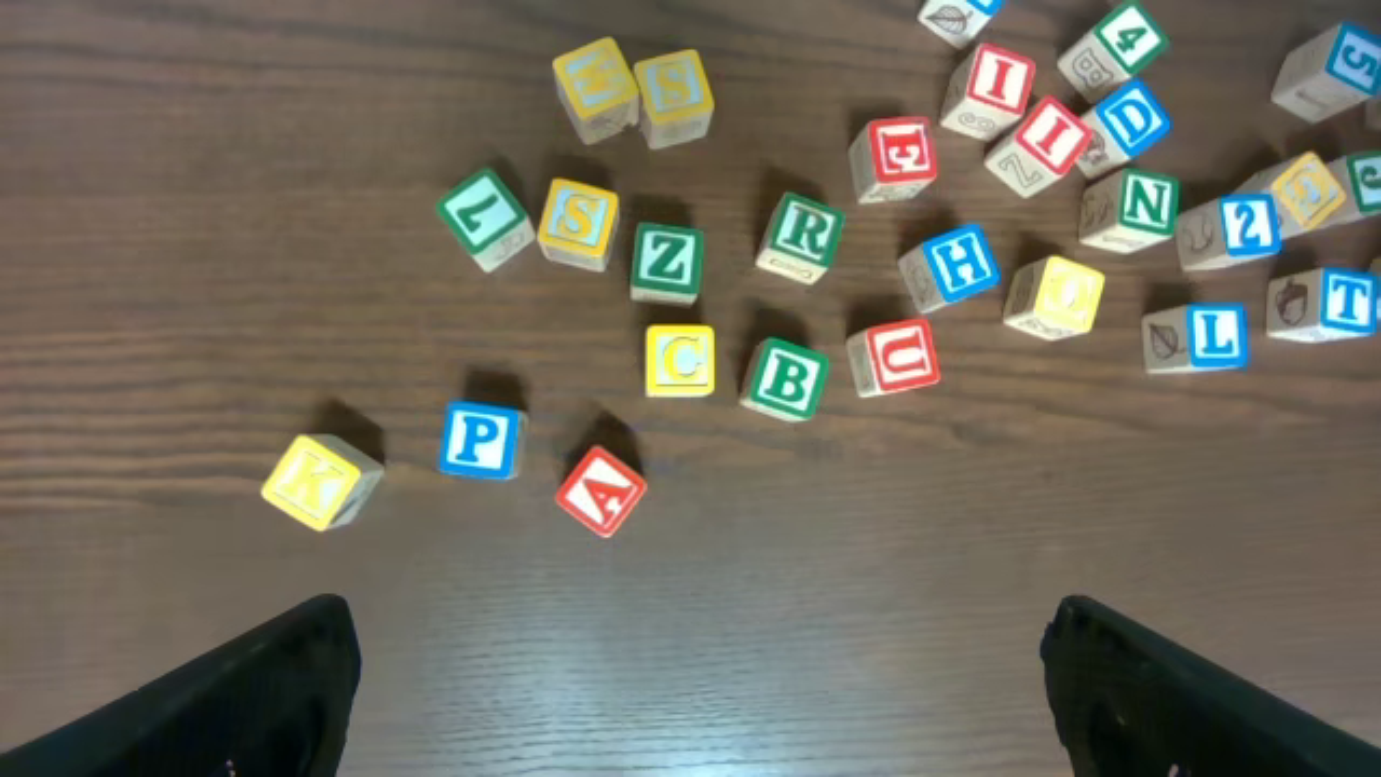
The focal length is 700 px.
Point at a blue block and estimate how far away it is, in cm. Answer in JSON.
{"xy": [482, 434], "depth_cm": 29.8}
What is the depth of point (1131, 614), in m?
0.351
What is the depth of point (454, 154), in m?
0.335
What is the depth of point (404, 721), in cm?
31.5
